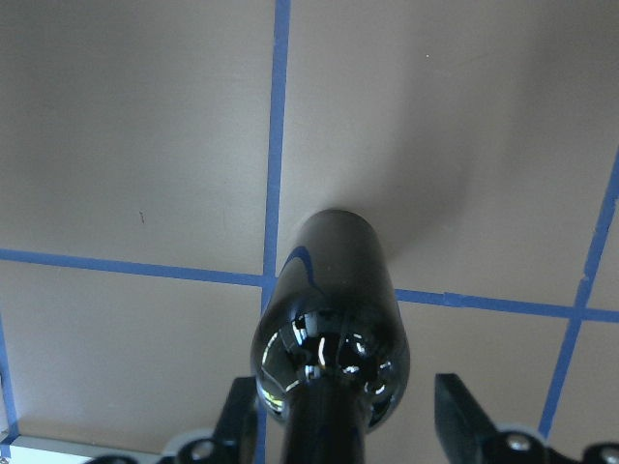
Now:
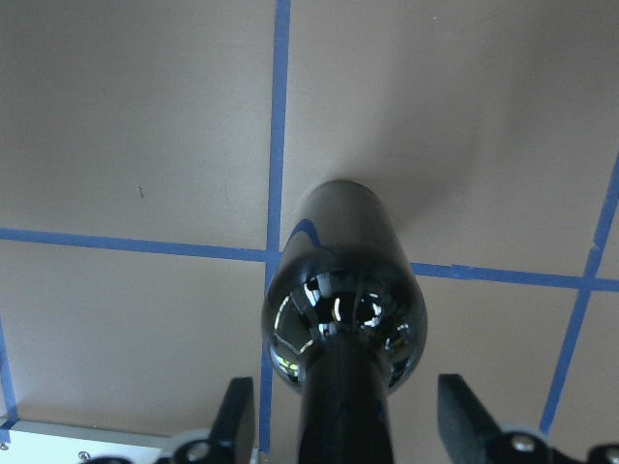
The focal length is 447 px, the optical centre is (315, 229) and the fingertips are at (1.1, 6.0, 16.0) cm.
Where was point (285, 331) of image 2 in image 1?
[272, 367]
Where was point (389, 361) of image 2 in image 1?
[368, 402]
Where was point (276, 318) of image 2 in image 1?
[264, 353]
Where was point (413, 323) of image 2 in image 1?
[396, 360]
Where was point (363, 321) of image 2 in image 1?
[345, 366]
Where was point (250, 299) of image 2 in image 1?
[245, 322]
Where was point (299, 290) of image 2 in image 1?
[287, 327]
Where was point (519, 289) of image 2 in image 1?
[511, 317]
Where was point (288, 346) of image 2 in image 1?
[274, 382]
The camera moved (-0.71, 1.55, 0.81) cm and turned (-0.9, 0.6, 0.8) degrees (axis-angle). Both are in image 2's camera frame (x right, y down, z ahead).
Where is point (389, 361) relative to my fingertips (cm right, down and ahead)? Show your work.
Same point in image 1: (368, 402)
Lens distortion: small
Without the rotation = (368, 402) rotated by (0.9, -0.6, -0.8) degrees = (365, 393)
Parallax in y = 393 − 361 = 32 px
Pixels from centre = 393 − 229 = 164 px
Depth = (focal length × move down − pixels from centre × move ahead) ÷ parallax = (447 × 1.55 − 164 × 0.81) ÷ 32 = (692.85 − 132.84) ÷ 32 = 560.01 ÷ 32 = 17.5 cm
Right of the camera = (x − centre x) × depth ÷ focal length = (389 − 315) × 17.5 ÷ 447 = 2.9 cm
Down from the camera = (y − centre y) × depth ÷ focal length = (361 − 229) × 17.5 ÷ 447 = 5.2 cm
From the fingertips = (right, down, depth) − fingertips = (2.9, 5.2, 17.5) − (1.1, 6.0, 16.0) = (1.8, -0.8, 1.5) cm
Between the fingers? no
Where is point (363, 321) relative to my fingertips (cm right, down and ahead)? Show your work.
Same point in image 1: (345, 366)
Lens distortion: small
Without the rotation = (345, 366) rotated by (0.9, -0.6, -0.8) degrees = (342, 358)
Parallax in y = 358 − 321 = 37 px
Pixels from centre = 358 − 229 = 129 px
Depth = (focal length × move down − pixels from centre × move ahead) ÷ parallax = (447 × 1.55 − 129 × 0.81) ÷ 37 = (692.85 − 104.49) ÷ 37 = 588.36 ÷ 37 = 15.9 cm
Right of the camera = (x − centre x) × depth ÷ focal length = (363 − 315) × 15.9 ÷ 447 = 1.7 cm
Down from the camera = (y − centre y) × depth ÷ focal length = (321 − 229) × 15.9 ÷ 447 = 3.3 cm
From the fingertips = (right, down, depth) − fingertips = (1.7, 3.3, 15.9) − (1.1, 6.0, 16.0) = (0.6, -2.7, -0.1) cm
Between the fingers? no
